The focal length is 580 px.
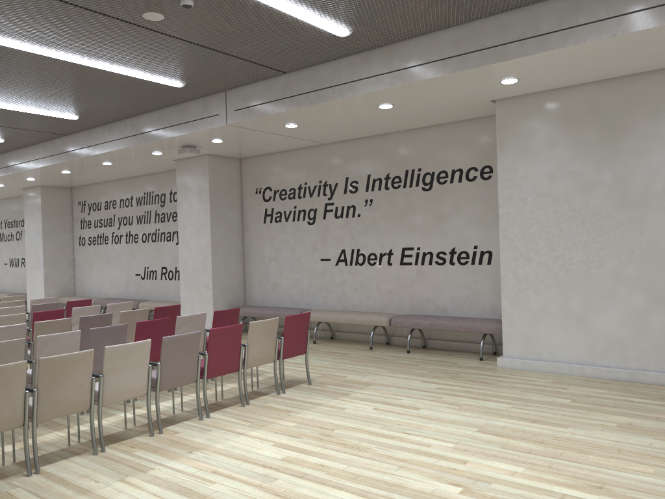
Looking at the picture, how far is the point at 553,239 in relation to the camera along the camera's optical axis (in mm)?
7142

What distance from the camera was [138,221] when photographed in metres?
14.0

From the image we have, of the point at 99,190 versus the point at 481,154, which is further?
the point at 99,190

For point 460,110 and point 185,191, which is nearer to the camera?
point 460,110

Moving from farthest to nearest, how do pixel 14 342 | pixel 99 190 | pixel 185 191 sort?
1. pixel 99 190
2. pixel 185 191
3. pixel 14 342

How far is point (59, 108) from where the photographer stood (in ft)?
30.2

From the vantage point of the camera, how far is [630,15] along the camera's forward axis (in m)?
5.18

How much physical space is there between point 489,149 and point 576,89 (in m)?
1.75

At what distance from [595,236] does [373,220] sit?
3833mm

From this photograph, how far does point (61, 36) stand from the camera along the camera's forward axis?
6148 millimetres

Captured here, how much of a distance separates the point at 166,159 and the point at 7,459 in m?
7.67

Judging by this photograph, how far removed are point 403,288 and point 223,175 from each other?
4.37 meters

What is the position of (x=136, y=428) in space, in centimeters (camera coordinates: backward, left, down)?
(-546, 186, 169)

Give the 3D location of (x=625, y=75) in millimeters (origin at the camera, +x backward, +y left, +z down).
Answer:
(-6605, -3363, -1998)

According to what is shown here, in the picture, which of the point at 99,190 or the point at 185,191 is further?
the point at 99,190

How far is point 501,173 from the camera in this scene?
296 inches

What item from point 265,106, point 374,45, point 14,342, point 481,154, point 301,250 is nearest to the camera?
point 14,342

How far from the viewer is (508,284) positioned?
24.6ft

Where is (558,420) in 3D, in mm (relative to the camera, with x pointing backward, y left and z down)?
(-5288, -2072, 1566)

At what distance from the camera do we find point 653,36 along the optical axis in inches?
208

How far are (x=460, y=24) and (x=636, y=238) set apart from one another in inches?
123

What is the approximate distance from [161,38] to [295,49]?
1519mm

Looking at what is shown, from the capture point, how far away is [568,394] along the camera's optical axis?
615 cm
